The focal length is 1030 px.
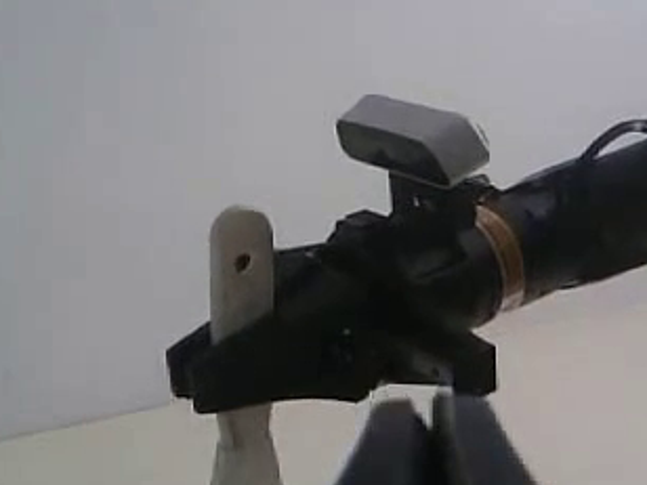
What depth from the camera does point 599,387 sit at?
0.831m

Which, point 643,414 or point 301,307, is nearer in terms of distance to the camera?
point 301,307

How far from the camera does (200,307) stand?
793 millimetres

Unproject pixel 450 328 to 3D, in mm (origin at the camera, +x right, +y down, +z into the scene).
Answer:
(50, 34, 409)

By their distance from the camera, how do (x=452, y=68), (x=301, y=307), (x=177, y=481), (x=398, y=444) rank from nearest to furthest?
(x=398, y=444) < (x=301, y=307) < (x=177, y=481) < (x=452, y=68)

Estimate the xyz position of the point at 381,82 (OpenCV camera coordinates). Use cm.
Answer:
(4.6, -12.9, 82.8)

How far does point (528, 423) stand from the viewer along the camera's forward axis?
763mm

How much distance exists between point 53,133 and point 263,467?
0.386 metres

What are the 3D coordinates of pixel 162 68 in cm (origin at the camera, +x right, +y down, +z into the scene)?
(-11.3, -12.4, 74.4)

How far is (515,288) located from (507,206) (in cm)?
3.5

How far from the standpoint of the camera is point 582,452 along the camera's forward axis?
716 millimetres

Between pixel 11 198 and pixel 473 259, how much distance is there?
0.403m

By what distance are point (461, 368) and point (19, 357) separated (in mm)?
426

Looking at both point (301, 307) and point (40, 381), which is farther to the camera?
point (40, 381)

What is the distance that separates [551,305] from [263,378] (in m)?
0.638

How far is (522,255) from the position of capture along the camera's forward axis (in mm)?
426

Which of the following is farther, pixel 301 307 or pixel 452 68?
pixel 452 68

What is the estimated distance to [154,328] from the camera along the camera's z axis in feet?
2.573

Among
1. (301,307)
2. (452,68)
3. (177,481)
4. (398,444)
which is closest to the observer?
(398,444)

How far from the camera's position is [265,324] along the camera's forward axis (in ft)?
1.305

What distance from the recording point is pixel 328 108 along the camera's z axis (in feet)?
2.655

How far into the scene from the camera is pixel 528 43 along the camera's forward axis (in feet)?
2.925

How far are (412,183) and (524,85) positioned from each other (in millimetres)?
500
